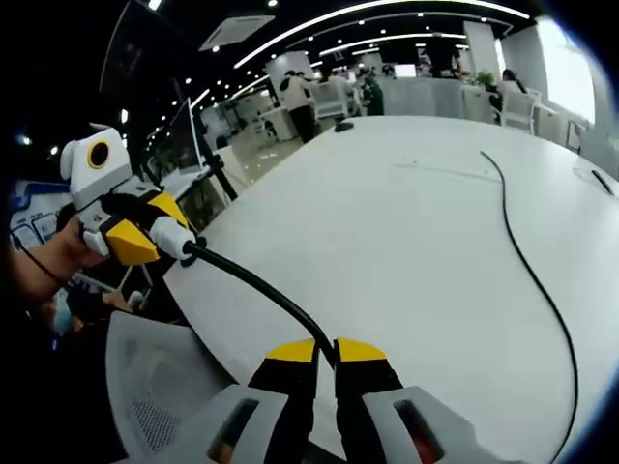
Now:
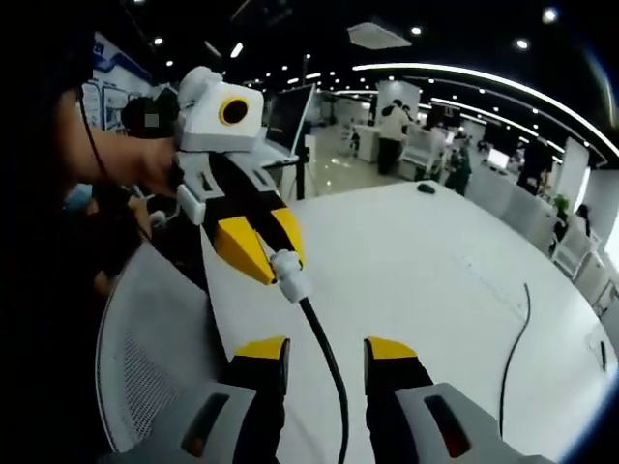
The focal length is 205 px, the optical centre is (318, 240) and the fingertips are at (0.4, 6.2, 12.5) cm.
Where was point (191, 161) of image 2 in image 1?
[87, 213]
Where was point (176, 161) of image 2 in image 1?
[78, 220]
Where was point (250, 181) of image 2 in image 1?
[131, 194]
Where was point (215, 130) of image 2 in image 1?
[93, 178]
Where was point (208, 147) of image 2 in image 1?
[96, 194]
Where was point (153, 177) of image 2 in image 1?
[79, 251]
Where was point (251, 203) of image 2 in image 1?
[131, 207]
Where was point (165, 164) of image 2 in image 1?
[76, 230]
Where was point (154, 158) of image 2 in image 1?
[70, 234]
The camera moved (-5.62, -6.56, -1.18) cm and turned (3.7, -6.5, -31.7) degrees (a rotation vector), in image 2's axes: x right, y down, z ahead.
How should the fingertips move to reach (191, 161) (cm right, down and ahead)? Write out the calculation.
In image 1: (87, 213)
Lens distortion: too large to triangulate
Depth ≈ 13.6 cm
Right of the camera ≈ -10.5 cm
Down from the camera ≈ -6.4 cm
From the fingertips = (right, down, depth) - fingertips = (-10.5, -6.4, 13.6) - (0.4, 6.2, 12.5) = (-10.9, -12.6, 1.1) cm
Between the fingers? no
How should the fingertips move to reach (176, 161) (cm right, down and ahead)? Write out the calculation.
In image 1: (78, 220)
Lens distortion: too large to triangulate
Depth ≈ 13.0 cm
Right of the camera ≈ -11.7 cm
Down from the camera ≈ -6.4 cm
From the fingertips = (right, down, depth) - fingertips = (-11.7, -6.4, 13.0) - (0.4, 6.2, 12.5) = (-12.1, -12.6, 0.5) cm
Between the fingers? no
